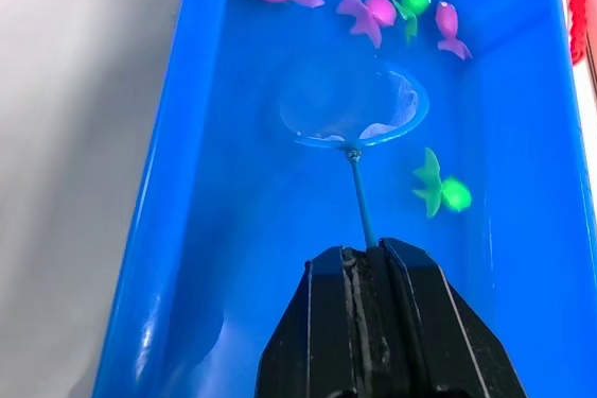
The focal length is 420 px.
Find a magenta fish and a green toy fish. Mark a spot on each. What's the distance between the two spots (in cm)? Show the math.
Magenta fish: pixel (446, 14), depth: about 24.4 cm
Green toy fish: pixel (416, 0), depth: about 23.7 cm
Gap in the image plane: about 2.0 cm
Depth gap = 24.4 - 23.7 = 0.7 cm
Straight-line distance = sqrt(gap in the image plane^2 + depth gap^2) = sqrt(2.0^2 + 0.7^2) = 2.1 cm
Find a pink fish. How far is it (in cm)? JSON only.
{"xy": [375, 14], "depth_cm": 22.3}
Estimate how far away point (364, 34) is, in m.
0.218
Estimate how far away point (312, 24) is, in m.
0.207
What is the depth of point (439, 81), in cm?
25.0
